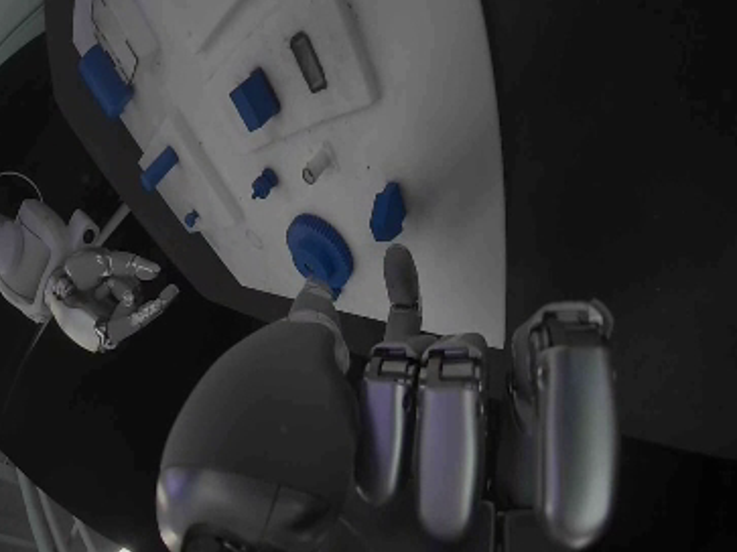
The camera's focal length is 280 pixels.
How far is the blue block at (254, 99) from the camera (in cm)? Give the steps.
Actual size ≈ 2.0 cm
Edges: (245, 81), (265, 121)
Size in the image = √((265 - 245)² + (121 - 81)²) = 45 px
Depth = focal length · actual size / size in the image = 280 · 2.0 / 45 = 12.4 cm
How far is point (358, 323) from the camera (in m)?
0.300
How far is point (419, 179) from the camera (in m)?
0.132
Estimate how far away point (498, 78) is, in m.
0.085
